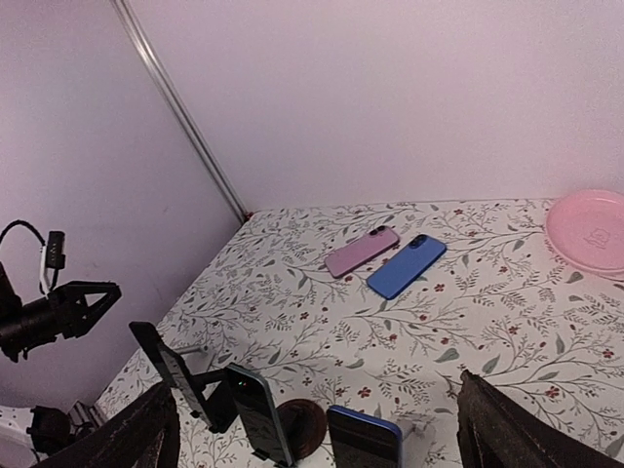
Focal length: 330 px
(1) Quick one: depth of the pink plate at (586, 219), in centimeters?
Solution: 42.9
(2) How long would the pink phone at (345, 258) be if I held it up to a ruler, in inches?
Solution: 5.8
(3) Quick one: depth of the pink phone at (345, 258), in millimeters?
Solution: 637
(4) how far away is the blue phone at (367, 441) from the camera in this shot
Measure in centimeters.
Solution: 23.7
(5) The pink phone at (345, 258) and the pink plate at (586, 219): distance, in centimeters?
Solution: 45.6
